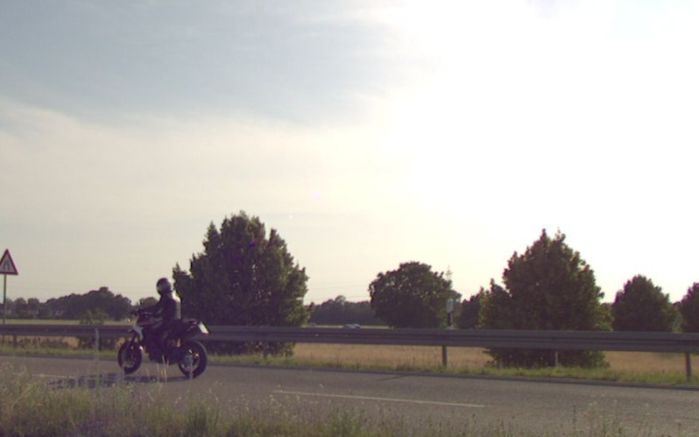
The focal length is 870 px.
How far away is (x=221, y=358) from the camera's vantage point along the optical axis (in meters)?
14.7

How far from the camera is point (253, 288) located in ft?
98.9

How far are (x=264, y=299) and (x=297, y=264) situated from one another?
2715mm

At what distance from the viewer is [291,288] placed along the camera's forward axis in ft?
100

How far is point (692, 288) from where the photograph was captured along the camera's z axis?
85368mm

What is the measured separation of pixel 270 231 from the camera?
31917 mm

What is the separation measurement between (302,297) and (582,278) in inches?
408

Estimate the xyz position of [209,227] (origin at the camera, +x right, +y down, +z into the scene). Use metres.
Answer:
(-5.09, 0.28, 31.79)

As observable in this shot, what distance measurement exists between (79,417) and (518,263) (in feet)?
92.1

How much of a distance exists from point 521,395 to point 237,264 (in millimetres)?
19435

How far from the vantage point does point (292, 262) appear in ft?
107

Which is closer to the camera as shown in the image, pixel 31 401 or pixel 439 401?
pixel 31 401

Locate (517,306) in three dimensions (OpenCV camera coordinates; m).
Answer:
(5.96, 3.20, 33.77)

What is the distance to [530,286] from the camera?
33830 mm

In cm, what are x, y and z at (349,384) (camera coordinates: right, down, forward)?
(-1, 263, 1436)

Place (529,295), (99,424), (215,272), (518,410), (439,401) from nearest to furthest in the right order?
(99,424) < (518,410) < (439,401) < (215,272) < (529,295)

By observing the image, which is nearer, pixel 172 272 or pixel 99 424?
pixel 99 424

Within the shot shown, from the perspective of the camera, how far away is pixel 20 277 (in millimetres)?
23895

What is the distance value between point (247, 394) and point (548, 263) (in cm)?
2272

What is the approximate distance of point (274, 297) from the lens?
30.5m

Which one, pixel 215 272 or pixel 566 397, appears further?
pixel 215 272

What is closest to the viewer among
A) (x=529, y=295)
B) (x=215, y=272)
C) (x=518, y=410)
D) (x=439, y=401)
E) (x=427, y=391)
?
(x=518, y=410)

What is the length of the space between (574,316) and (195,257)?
44.6 ft
